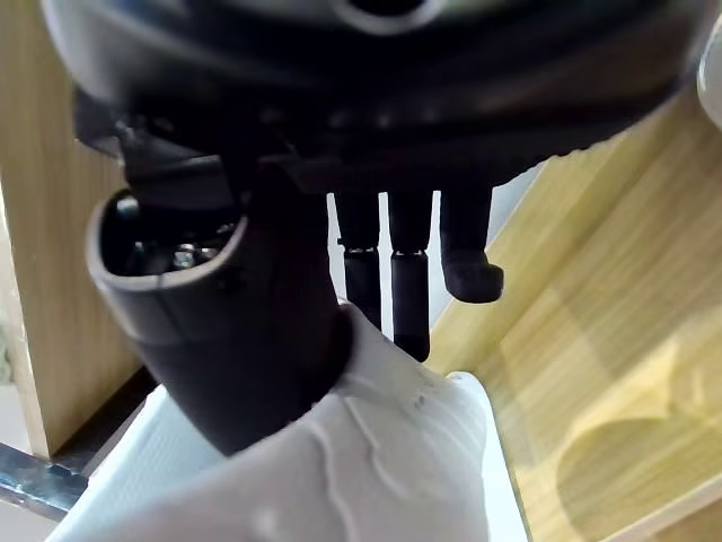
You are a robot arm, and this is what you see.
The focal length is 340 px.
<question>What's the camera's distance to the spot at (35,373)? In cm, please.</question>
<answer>22.1 centimeters.</answer>
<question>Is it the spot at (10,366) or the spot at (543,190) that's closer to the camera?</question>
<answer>The spot at (10,366).</answer>
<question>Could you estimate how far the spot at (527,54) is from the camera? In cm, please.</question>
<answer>4.3 centimeters.</answer>
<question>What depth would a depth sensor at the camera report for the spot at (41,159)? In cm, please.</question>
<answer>16.5 centimeters.</answer>
